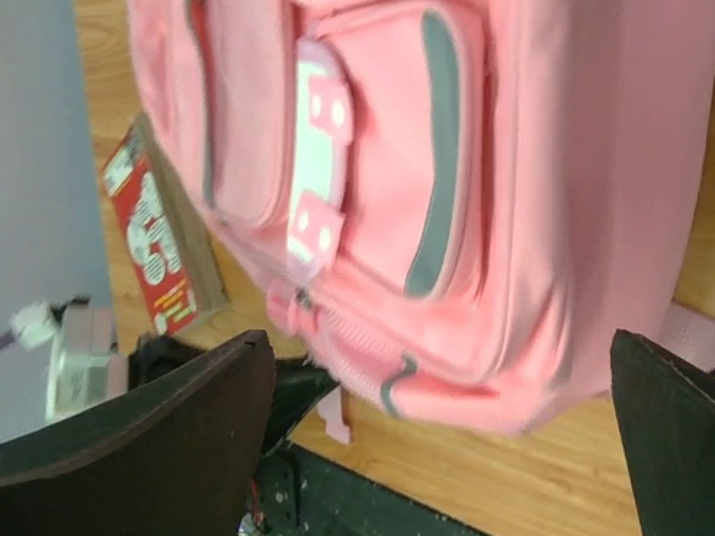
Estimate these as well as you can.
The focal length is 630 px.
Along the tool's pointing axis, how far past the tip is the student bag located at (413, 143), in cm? About 11.6 centimeters.
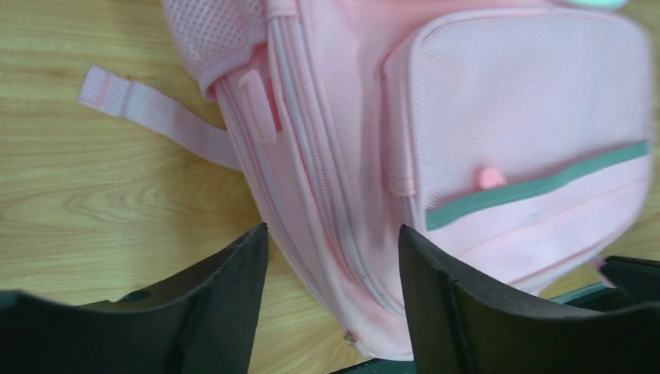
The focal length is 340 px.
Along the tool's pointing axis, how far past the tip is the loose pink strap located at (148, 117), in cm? About 10.1 centimeters.
